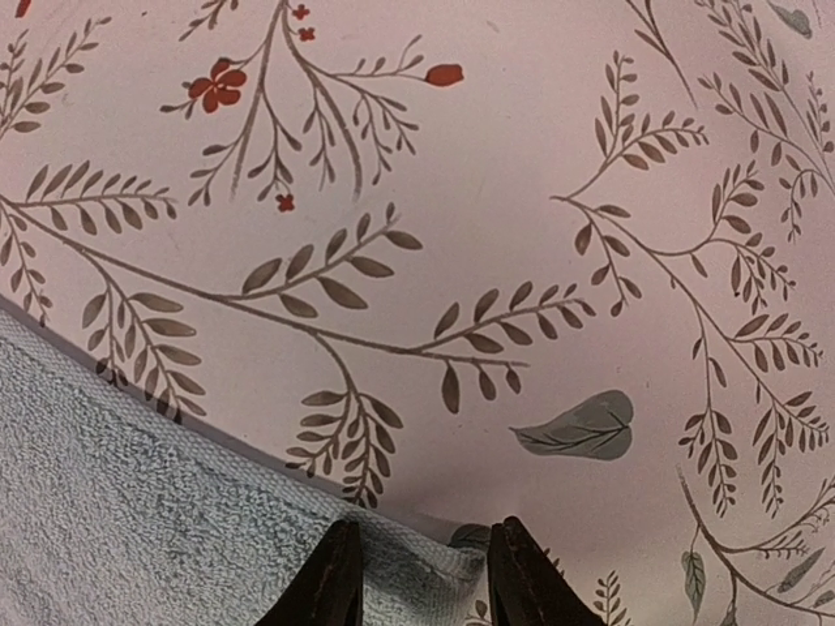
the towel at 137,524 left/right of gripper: left
